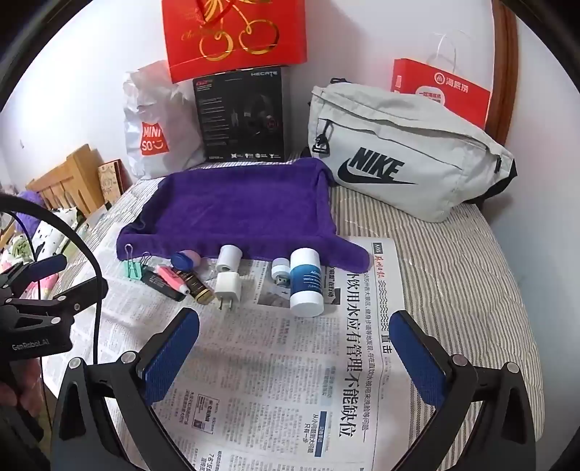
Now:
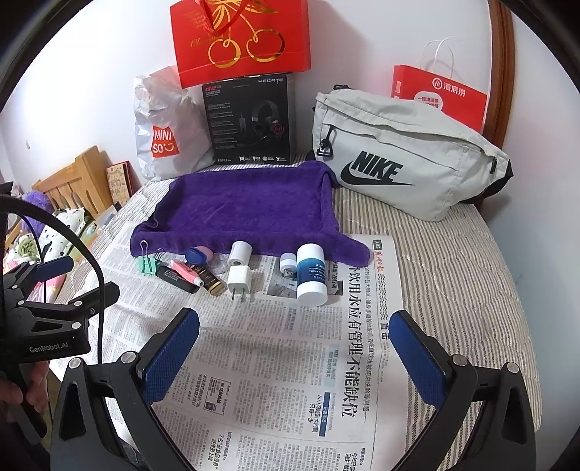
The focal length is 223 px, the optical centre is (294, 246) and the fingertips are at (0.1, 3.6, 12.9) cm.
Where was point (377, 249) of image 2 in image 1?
[377, 253]
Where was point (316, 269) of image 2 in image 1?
[311, 277]
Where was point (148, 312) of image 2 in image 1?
[133, 321]
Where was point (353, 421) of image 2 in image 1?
[351, 440]
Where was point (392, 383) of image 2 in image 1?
[393, 399]
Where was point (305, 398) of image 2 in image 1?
[299, 417]
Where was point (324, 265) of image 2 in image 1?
[320, 271]
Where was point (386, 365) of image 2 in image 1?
[387, 381]
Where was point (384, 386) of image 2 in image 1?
[384, 403]
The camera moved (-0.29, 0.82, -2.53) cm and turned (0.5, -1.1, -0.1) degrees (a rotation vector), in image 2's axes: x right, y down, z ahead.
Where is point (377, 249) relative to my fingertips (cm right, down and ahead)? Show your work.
In image 1: (377, 253)
Lens distortion: small
Without the rotation = (377, 253) rotated by (-0.5, 1.1, 0.1) degrees = (382, 255)
Parallax in y = 255 − 249 = 6 px, too small to triangulate
Estimated depth ≈ 31.2 cm
Right of the camera ≈ 12.1 cm
Down from the camera ≈ 0.4 cm
Offset = (right, down, depth) − fingertips = (12.1, 0.4, 31.2) − (0.1, 3.6, 12.9) = (12.0, -3.2, 18.3) cm
Between the fingers? no
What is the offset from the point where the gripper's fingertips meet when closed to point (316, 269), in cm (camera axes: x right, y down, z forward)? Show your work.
In image 1: (311, 277)
Lens distortion: small
Without the rotation = (311, 277) rotated by (-0.5, 1.1, 0.1) degrees = (315, 279)
Parallax in y = 279 − 269 = 10 px
Pixels from centre = 279 − 246 = 33 px
Depth = (focal length × move down − pixels from centre × move ahead) ÷ parallax = (223 × 0.82 − 33 × (-2.53)) ÷ 10 = (182.86 − (-83.49)) ÷ 10 = 266.35 ÷ 10 = 26.6 cm
Right of the camera = (x − centre x) × depth ÷ focal length = (316 − 294) × 26.6 ÷ 223 = 2.6 cm
Down from the camera = (y − centre y) × depth ÷ focal length = (269 − 246) × 26.6 ÷ 223 = 2.7 cm
Offset = (right, down, depth) − fingertips = (2.6, 2.7, 26.6) − (0.1, 3.6, 12.9) = (2.5, -0.9, 13.7) cm
Between the fingers? no
